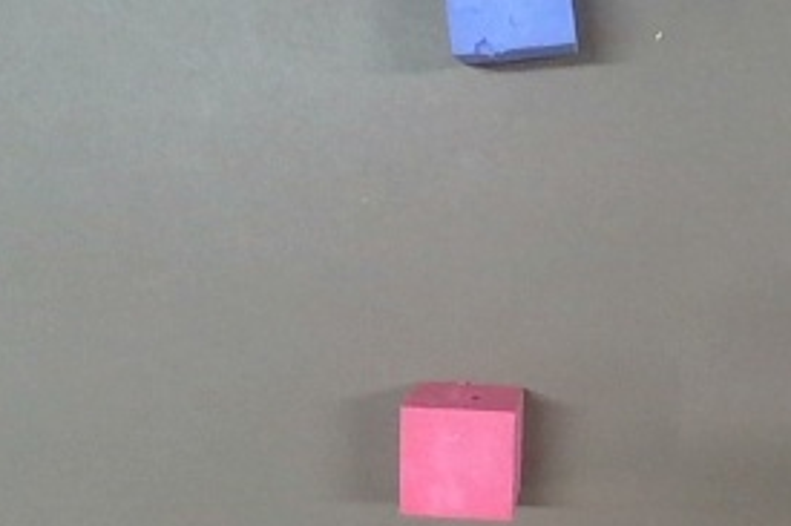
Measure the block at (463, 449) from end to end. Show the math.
True size ~ 7.3 cm
Edge pixels: (463, 383), (463, 518)
Size in pixels = 518 - 383 = 135 px
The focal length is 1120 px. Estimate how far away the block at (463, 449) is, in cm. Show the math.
Depth = focal length * true size / size in pixels = 1120 * 7.3 / 135 = 60.6 cm
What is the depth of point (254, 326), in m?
0.629
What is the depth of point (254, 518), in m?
0.648
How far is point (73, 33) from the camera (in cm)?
60.6
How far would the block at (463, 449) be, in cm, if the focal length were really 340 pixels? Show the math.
Depth = focal length * true size / size in pixels = 340 * 7.3 / 135 = 18.4 cm
